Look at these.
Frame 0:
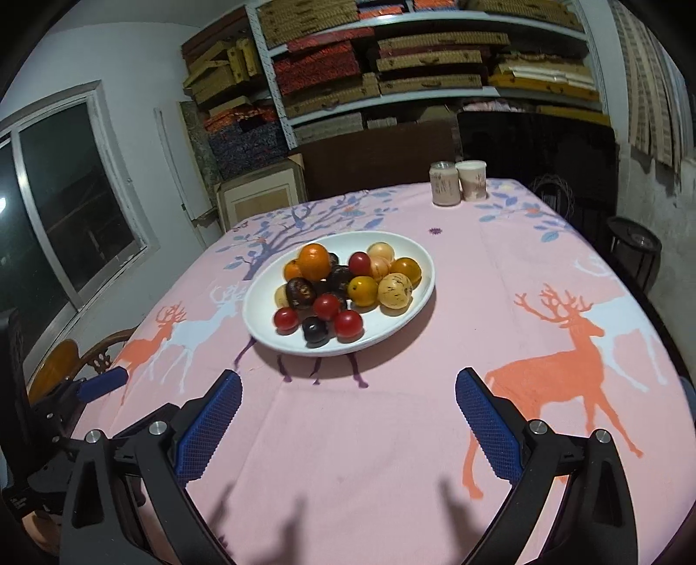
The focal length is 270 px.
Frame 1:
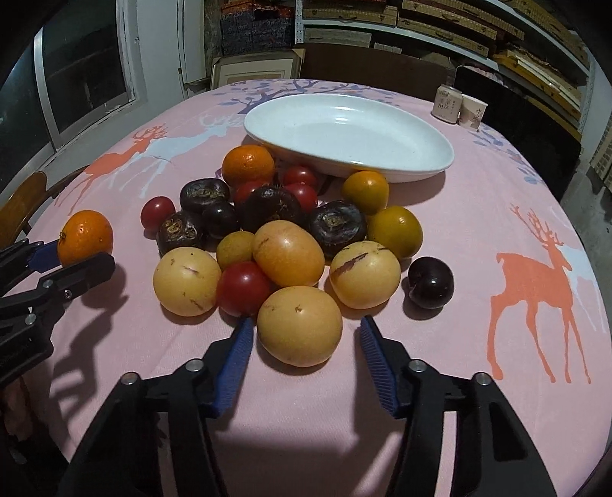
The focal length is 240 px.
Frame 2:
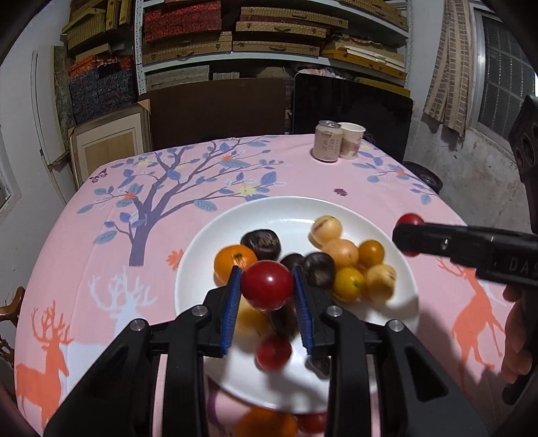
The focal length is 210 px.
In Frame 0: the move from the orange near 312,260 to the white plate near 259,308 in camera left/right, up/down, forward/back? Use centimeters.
left: 8.1 / down: 6.1 / forward: 4.0

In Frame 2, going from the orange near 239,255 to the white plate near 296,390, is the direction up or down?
down

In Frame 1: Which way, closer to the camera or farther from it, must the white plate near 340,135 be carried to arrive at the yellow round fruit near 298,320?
closer

